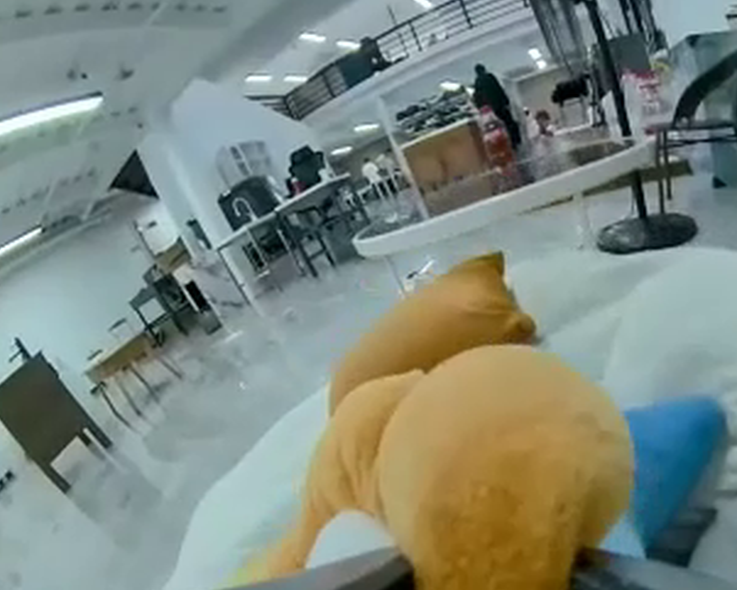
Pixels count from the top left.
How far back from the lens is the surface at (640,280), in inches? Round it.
13 inches
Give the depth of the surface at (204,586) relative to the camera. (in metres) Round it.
0.42 metres
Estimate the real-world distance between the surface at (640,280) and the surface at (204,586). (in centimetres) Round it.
68 centimetres
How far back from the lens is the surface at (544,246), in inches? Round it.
63 inches
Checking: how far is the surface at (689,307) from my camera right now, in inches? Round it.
10 inches
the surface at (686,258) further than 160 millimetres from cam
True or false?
true
